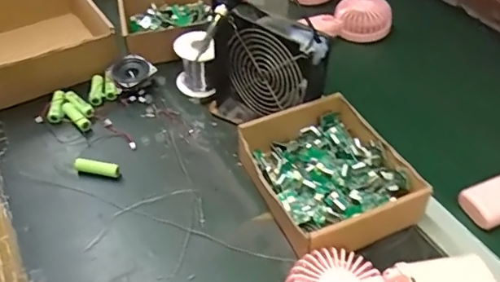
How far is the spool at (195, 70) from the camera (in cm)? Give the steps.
Edge pixels: (193, 30), (197, 98)
Actual span: about 9.1 cm
Span in the image = sqrt((197 - 193)^2 + (98 - 30)^2) = 68 px
Focal length: about 480 px
Distance from the camera = focal length * actual span / span in the image = 480 * 9.1 / 68 = 64.2 cm
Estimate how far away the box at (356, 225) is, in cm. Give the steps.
Edge pixels: (297, 105), (376, 240)
Actual span: about 16.7 cm
Span in the image = sqrt((376 - 297)^2 + (240 - 105)^2) = 156 px
Distance from the camera = focal length * actual span / span in the image = 480 * 16.7 / 156 = 51.4 cm
